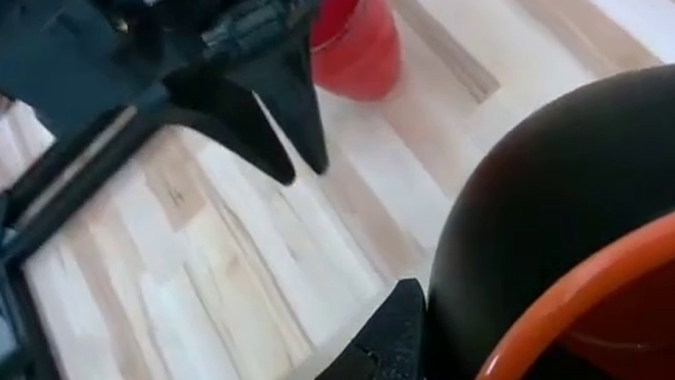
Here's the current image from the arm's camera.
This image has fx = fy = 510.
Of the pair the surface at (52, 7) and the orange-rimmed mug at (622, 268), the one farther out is the surface at (52, 7).
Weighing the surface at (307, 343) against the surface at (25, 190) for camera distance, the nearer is the surface at (307, 343).
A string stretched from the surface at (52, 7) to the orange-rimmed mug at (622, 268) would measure 0.19 m.
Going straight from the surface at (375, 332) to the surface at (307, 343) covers 0.34 m.
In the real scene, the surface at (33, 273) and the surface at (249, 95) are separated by 0.42 m, point to point.
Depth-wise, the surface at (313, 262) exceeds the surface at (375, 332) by 0.34 m.
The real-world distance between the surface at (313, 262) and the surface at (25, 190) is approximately 0.36 m.
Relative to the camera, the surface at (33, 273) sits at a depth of 0.57 m.
